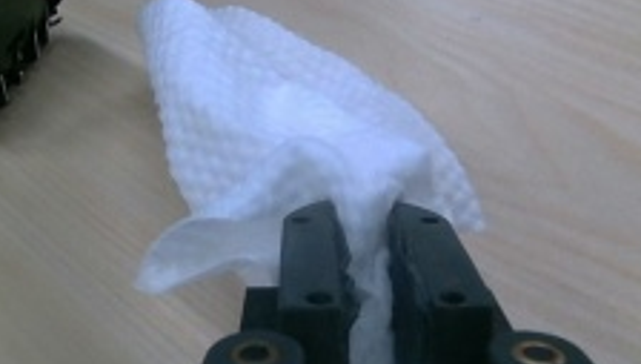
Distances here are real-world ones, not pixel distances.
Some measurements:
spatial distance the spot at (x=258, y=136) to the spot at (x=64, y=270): 0.075 m
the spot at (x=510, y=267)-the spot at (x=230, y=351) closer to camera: the spot at (x=230, y=351)
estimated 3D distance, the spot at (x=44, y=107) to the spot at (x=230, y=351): 0.153 m
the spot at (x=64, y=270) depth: 0.153 m
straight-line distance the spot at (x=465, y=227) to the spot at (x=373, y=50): 0.072 m
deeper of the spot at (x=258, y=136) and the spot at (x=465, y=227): the spot at (x=465, y=227)
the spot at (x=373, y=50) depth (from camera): 0.191 m
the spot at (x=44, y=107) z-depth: 0.193 m
